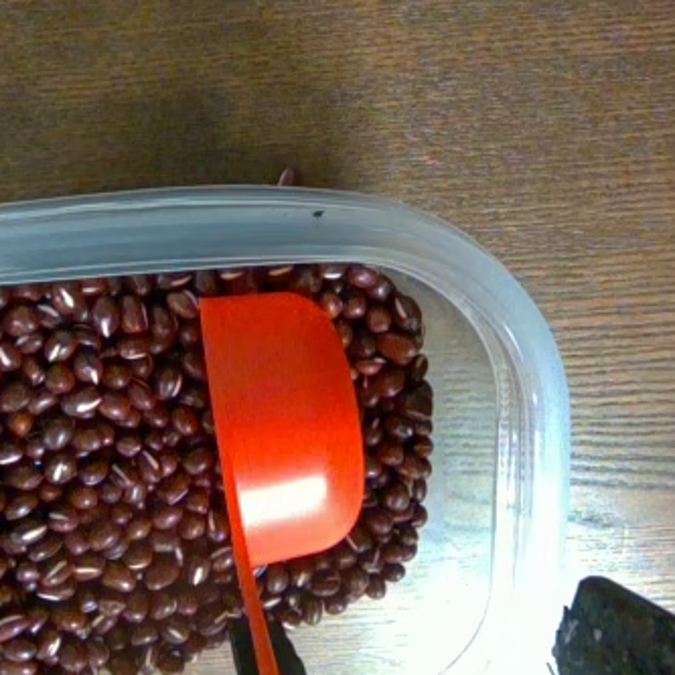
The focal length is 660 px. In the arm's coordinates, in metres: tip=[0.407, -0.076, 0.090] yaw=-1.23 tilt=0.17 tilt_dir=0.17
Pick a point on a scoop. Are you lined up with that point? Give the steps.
Scoop: at (286, 416)
Going straight down, the gripper lands at: (251, 503)
Error right in the picture ≈ 0.008 m
Error up in the picture ≈ 0.015 m
Picture right, in the arm's axes = (cos(yaw), sin(yaw)) = (cos(-1.23), sin(-1.23)) = (0.334, -0.942)
Picture up, in the arm's axes = (-sin(yaw), cos(yaw)) = (0.942, 0.334)
Move = error right × picture right + error up × picture up = 0.008 × (0.334, -0.942) + 0.015 × (0.942, 0.334) = (0.017, -0.003) m
Goal = tip + move = (0.407, -0.076) + (0.017, -0.003) = (0.424, -0.079) m
Length of the move = √(0.017² + (-0.003)²) = 0.017 m
Lined up (within 0.02 m)? 0.017 < 0.02, so yes
